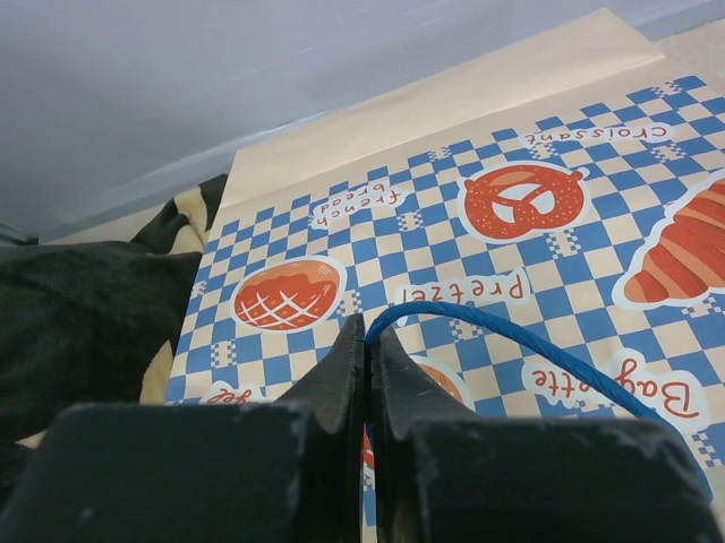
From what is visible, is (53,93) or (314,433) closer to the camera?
(314,433)

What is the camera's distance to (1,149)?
443 mm

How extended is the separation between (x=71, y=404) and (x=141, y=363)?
0.185 feet

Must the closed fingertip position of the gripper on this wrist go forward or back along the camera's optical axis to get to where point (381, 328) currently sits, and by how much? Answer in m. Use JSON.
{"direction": "back", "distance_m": 0.023}

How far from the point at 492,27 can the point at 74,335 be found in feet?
1.470

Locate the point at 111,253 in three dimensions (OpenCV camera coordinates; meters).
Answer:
(-0.232, -0.017, 0.397)

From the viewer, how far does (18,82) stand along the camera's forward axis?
37.8cm

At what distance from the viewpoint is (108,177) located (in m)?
0.510

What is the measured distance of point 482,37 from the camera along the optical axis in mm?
420

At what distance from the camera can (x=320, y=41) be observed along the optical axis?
39.5 cm

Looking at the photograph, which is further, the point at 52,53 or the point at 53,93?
the point at 53,93

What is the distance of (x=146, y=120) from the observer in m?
0.444

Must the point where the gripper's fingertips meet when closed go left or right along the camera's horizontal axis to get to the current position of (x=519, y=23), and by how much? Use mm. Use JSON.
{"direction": "right", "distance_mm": 141}

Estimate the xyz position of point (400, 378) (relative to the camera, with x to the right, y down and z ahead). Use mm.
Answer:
(7, 22, 93)

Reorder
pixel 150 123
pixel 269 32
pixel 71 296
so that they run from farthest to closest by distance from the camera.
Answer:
pixel 150 123 > pixel 269 32 > pixel 71 296

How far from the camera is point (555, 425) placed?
0.033 meters

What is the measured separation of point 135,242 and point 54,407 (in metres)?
0.213

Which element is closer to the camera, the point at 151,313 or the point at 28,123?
the point at 151,313

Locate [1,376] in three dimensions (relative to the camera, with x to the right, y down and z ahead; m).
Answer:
(-0.255, 0.072, 0.305)

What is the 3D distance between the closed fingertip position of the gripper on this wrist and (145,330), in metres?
0.295

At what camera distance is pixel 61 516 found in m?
0.030

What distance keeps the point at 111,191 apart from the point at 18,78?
0.171m

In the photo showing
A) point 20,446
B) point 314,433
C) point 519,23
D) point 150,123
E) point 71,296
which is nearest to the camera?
point 314,433

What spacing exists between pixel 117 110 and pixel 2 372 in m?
0.257

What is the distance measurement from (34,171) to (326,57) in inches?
13.65

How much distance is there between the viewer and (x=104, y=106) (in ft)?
1.371

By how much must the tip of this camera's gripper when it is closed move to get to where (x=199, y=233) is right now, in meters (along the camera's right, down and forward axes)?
(-0.180, -0.060, 0.319)
